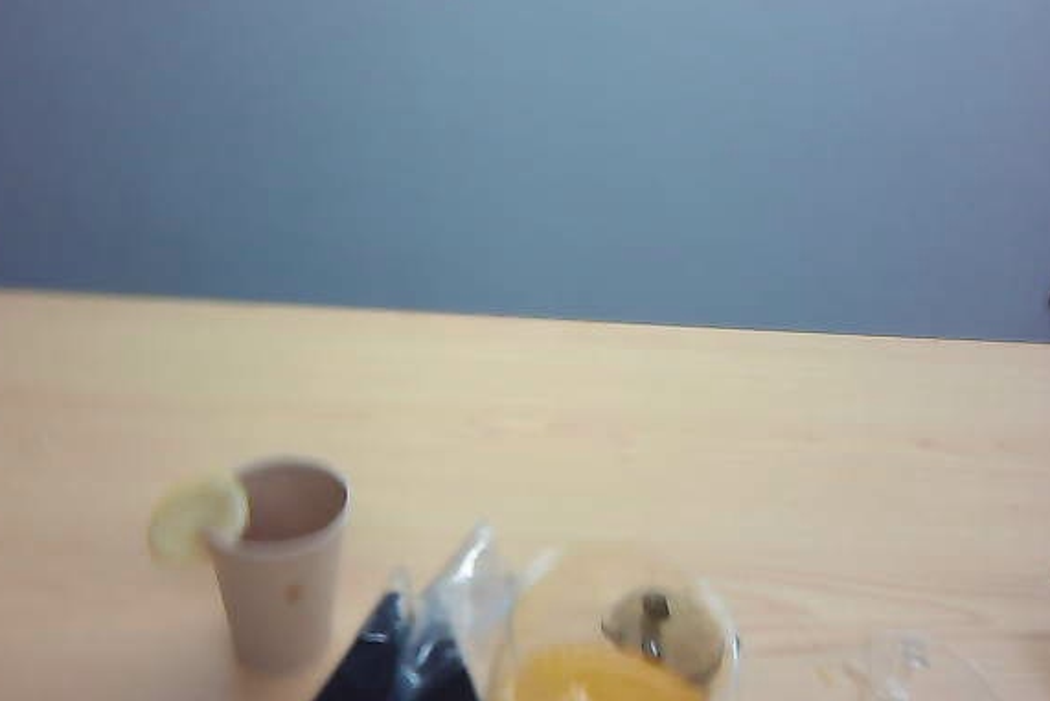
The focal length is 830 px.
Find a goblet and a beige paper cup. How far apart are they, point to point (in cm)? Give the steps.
Goblet: pixel (613, 666), depth: about 27.9 cm
Beige paper cup: pixel (282, 558), depth: about 40.5 cm
Gap across the image: about 14.2 cm
Depth gap = 40.5 - 27.9 = 12.6 cm
Straight-line distance = sqrt(gap across the image^2 + depth gap^2) = sqrt(14.2^2 + 12.6^2) = 19.0 cm
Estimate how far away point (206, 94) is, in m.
1.46
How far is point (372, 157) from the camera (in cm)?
151.5
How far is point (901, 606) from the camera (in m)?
0.52
